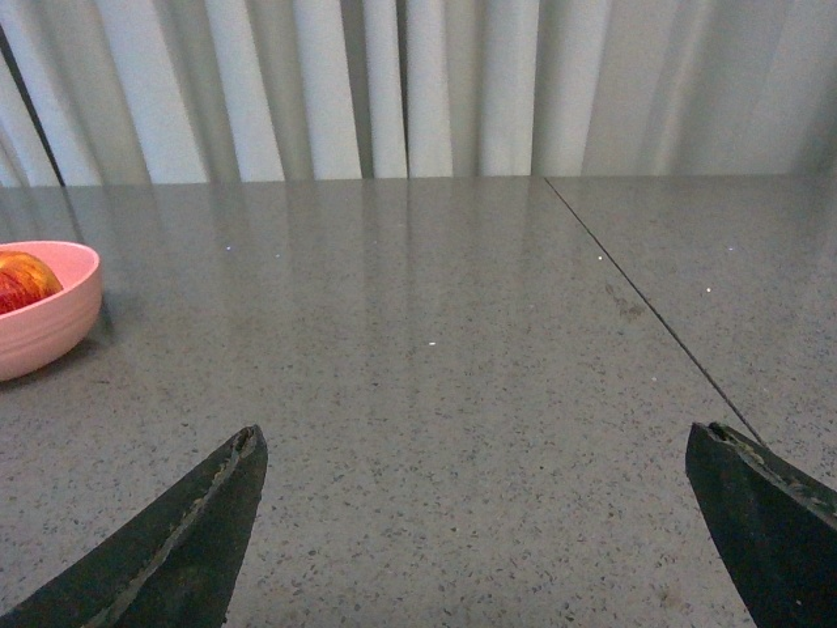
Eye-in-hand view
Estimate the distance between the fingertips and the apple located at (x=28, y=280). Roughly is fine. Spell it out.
Three hundred forty-two millimetres.
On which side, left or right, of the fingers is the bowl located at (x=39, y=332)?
Left.
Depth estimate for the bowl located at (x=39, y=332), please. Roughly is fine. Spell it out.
Two hundred ninety-seven millimetres.
